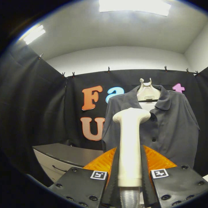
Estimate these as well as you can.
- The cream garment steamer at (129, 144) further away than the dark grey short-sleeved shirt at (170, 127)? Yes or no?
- No.
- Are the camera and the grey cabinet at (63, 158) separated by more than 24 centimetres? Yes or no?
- Yes.
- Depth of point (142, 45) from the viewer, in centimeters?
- 179.1 centimetres.
